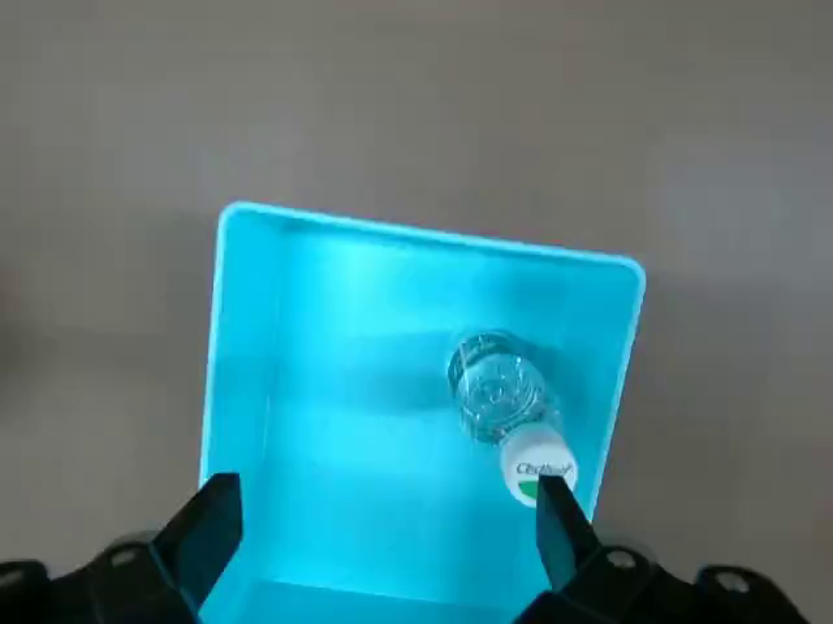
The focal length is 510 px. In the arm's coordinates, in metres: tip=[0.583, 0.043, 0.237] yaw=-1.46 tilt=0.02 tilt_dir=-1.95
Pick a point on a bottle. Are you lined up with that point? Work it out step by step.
Bottle: pixel (508, 403)
Where the gripper would land: (406, 342)
Gap right in the picture ≈ 0.060 m
Gap up in the picture ≈ -0.018 m
Picture right, in the arm's axes = (cos(yaw), sin(yaw)) = (cos(-1.46), sin(-1.46)) = (0.111, -0.994)
Picture up, in the arm's axes = (-sin(yaw), cos(yaw)) = (0.994, 0.111)
Move = gap right * picture right + gap up * picture up = 0.060 * (0.111, -0.994) + (-0.018) * (0.994, 0.111) = (-0.011, -0.062) m
Goal = tip + move = (0.583, 0.043) + (-0.011, -0.062) = (0.572, -0.019) m
Length of the move = sqrt((-0.011)^2 + (-0.062)^2) = 0.063 m
Lined up (within 0.02 m)? 0.063 >= 0.02, so no
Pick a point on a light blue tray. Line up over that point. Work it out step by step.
Light blue tray: pixel (383, 516)
Where the gripper would land: (406, 342)
Gap right in the picture ≈ -0.021 m
Gap up in the picture ≈ -0.147 m
Picture right, in the arm's axes = (cos(yaw), sin(yaw)) = (cos(-1.46), sin(-1.46)) = (0.111, -0.994)
Picture up, in the arm's axes = (-sin(yaw), cos(yaw)) = (0.994, 0.111)
Move = gap right * picture right + gap up * picture up = -0.021 * (0.111, -0.994) + (-0.147) * (0.994, 0.111) = (-0.148, 0.005) m
Goal = tip + move = (0.583, 0.043) + (-0.148, 0.005) = (0.435, 0.048) m
Length of the move = sqrt((-0.148)^2 + 0.005^2) = 0.148 m
Lined up before moving (within 0.02 m)? 0.148 >= 0.02, so no
